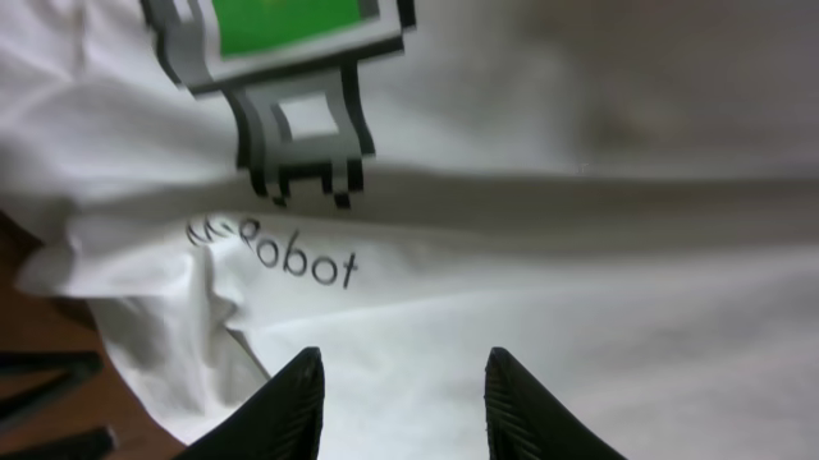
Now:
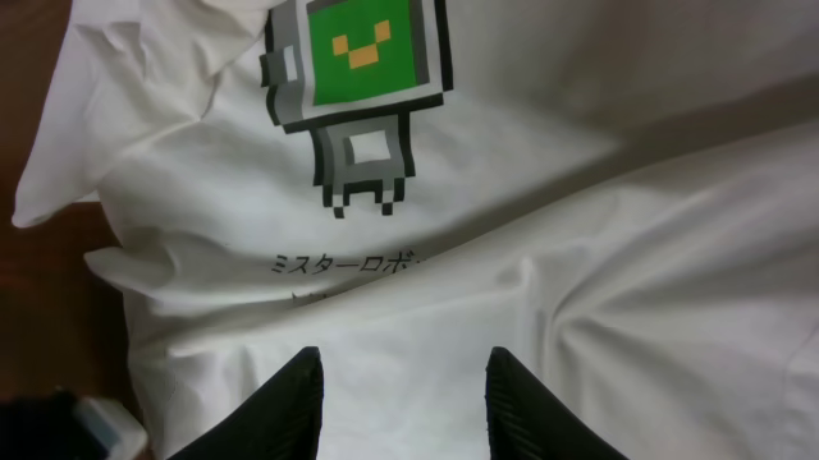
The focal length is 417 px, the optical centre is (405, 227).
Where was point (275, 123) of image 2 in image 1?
[176, 83]
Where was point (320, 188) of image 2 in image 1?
[246, 171]
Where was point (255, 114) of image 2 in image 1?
[147, 71]
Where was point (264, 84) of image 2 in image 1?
[147, 26]
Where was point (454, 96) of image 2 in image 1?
[417, 40]
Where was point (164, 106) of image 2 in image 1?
[21, 59]
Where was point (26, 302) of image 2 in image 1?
out of view
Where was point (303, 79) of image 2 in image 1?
[201, 18]
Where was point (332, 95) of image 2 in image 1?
[243, 38]
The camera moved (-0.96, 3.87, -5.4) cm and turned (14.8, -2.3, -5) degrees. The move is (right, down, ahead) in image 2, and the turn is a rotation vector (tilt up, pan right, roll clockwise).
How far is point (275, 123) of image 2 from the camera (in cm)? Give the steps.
Match in image 1: (176, 83)
Lens distortion: small
Corrected for the turn = (176, 83) rotated by (-14.8, 2.3, 5) degrees = (217, 181)
Disparity in x = 217 - 275 = -58 px
Pixels from centre = 217 - 405 = -188 px
Depth = (focal length * move right - pixels from centre * move ahead) / disparity = (417 * (-0.96) - (-188) * (-5.4)) / (-58) = (-400.32 - 1015.2) / (-58) = -1415.52 / (-58) = 24.4 cm
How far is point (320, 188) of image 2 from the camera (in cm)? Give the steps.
Match in image 1: (246, 171)
Lens distortion: small
Corrected for the turn = (246, 171) rotated by (-14.8, 2.3, 5) degrees = (266, 267)
Disparity in y = 267 - 188 = 79 px
Pixels from centre = 267 - 227 = 40 px
Depth = (focal length * move down - pixels from centre * move ahead) / disparity = (417 * 3.87 - 40 * (-5.4)) / 79 = (1613.79 - (-216)) / 79 = 1829.79 / 79 = 23.2 cm
